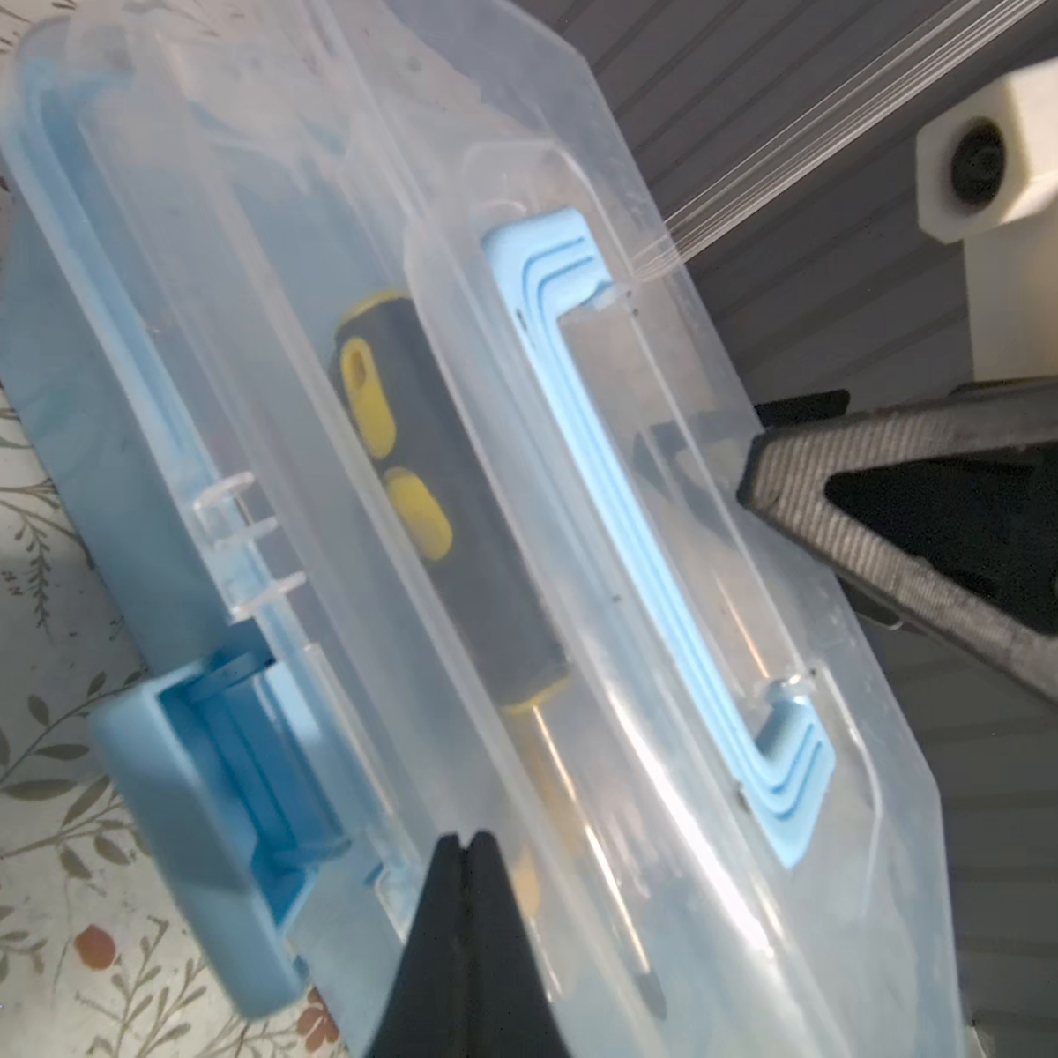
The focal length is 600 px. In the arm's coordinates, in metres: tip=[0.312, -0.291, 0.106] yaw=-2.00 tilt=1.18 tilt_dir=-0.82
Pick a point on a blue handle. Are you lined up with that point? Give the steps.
Blue handle: pixel (542, 255)
Where the gripper would land if it went straight down: (407, 878)
Gap right in the image ~ -0.017 m (measured parallel to the ground, though from here the point appears right of the landing spot)
Gap up in the image ~ 0.088 m
Image right, in the arm's axes = (cos(yaw), sin(yaw)) = (cos(-2.00), sin(-2.00)) = (-0.416, -0.909)
Image up, in the arm's axes = (-sin(yaw), cos(yaw)) = (0.909, -0.416)
Move = gap right * image right + gap up * image up = -0.017 * (-0.416, -0.909) + 0.088 * (0.909, -0.416) = (0.087, -0.021) m
New position = tip + move = (0.312, -0.291) + (0.087, -0.021) = (0.399, -0.312) m
Distance to move = sqrt(0.087**2 + (-0.021)**2) = 0.089 m
Lined up (within 0.02 m)? 0.089 >= 0.02, so no
